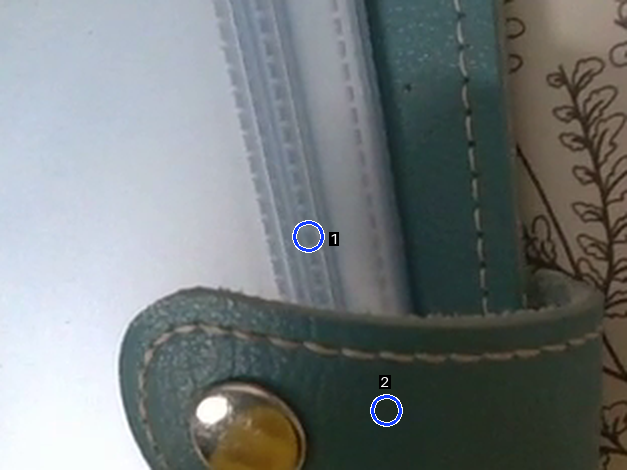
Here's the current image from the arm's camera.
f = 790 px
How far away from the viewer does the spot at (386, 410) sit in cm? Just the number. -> 6.2
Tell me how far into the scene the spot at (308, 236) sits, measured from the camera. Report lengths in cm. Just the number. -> 7.9
